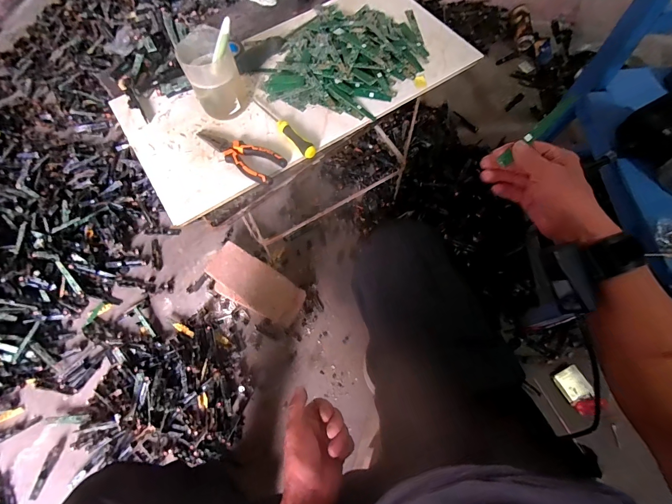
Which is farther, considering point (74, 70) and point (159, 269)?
point (74, 70)

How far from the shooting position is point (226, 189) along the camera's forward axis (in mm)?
495

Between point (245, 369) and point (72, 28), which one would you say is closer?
point (245, 369)

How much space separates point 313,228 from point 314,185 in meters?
0.136

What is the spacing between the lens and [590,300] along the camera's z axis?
322mm

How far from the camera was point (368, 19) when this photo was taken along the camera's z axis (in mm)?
599

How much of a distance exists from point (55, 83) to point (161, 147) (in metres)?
0.961

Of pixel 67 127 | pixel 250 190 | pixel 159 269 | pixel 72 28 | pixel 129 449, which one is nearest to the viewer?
pixel 250 190

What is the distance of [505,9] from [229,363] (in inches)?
55.52

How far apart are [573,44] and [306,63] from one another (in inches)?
40.97

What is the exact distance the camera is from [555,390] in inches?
29.70

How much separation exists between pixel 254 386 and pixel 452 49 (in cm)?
80.8

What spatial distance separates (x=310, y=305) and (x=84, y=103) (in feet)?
3.213

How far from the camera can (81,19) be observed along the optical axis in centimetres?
117.8

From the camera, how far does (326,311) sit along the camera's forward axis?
2.814ft

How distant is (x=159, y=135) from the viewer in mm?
524

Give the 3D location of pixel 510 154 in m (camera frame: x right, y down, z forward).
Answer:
(0.209, -0.117, 0.401)

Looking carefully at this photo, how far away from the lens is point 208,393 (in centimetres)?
75.9

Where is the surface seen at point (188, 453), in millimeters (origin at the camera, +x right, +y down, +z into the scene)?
(-320, 438, 728)

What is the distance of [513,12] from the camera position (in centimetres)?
111.1

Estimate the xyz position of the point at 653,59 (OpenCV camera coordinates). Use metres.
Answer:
(0.924, -0.561, 0.977)

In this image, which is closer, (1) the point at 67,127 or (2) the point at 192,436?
(2) the point at 192,436

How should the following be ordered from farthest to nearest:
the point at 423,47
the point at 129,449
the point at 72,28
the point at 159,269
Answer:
the point at 72,28, the point at 159,269, the point at 129,449, the point at 423,47
